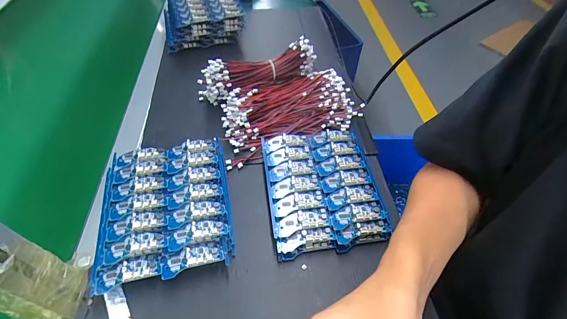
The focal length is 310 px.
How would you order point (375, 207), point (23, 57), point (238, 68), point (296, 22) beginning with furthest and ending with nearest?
1. point (23, 57)
2. point (296, 22)
3. point (238, 68)
4. point (375, 207)

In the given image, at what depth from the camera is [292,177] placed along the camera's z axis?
399 mm

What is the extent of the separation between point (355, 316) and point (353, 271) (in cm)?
15.1

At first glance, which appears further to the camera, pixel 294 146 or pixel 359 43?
pixel 359 43

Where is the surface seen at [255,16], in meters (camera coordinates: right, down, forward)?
(-0.065, -0.331, 0.709)

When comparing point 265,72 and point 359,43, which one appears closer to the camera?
point 265,72

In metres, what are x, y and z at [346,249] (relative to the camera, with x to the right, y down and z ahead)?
(0.075, 0.107, 0.366)

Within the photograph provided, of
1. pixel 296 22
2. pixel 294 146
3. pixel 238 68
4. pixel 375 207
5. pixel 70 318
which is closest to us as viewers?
pixel 70 318

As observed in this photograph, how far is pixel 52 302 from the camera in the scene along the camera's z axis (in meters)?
0.273

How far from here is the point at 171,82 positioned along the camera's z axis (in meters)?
0.559

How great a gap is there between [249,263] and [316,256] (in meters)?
0.078

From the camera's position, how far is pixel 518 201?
0.251m

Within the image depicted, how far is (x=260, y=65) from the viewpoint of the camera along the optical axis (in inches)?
20.14

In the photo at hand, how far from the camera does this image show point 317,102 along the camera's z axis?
1.639 feet

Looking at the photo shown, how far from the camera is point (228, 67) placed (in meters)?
0.479

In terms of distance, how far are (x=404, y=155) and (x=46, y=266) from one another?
1046 millimetres

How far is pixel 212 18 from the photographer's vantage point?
584mm

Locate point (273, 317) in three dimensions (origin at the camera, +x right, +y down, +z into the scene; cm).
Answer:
(-1.0, 16.6, 32.3)

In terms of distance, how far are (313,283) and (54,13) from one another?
3.585ft

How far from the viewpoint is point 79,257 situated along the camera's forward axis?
35.4cm

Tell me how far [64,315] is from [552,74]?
45.8 centimetres

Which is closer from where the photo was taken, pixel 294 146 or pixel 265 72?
pixel 294 146

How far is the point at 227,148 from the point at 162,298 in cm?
21.2
